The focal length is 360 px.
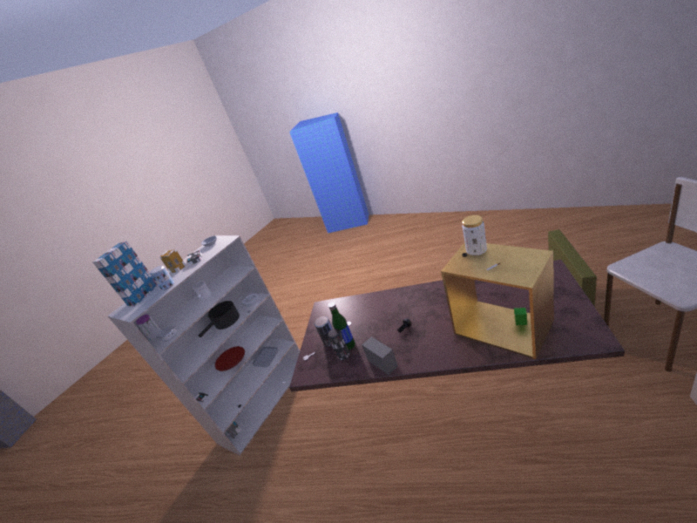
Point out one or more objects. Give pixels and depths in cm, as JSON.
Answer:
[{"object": "box", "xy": [380, 355], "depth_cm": 131.6}, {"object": "can", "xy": [323, 329], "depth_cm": 152.0}, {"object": "block", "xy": [520, 316], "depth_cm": 132.0}, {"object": "jar", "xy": [474, 234], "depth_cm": 122.3}]

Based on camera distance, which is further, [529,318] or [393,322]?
[393,322]

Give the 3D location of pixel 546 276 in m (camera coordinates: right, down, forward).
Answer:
(0.639, 0.049, 1.158)

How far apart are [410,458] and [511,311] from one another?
1057 mm

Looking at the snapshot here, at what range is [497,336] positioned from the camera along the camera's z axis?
1332mm

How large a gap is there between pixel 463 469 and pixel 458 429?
215 millimetres

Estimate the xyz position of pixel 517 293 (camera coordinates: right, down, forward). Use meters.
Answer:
(0.706, 0.132, 1.495)

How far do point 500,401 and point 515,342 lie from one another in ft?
3.133

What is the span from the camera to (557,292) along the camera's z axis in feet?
4.706

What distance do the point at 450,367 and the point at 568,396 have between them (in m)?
1.122

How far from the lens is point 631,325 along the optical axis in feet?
7.209

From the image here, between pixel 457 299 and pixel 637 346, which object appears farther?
pixel 637 346

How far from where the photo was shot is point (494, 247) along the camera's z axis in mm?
1278

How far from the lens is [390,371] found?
134.9 centimetres

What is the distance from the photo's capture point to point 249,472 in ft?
7.055

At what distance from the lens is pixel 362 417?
2232mm

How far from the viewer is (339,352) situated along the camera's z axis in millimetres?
1455

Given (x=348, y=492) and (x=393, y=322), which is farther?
(x=348, y=492)
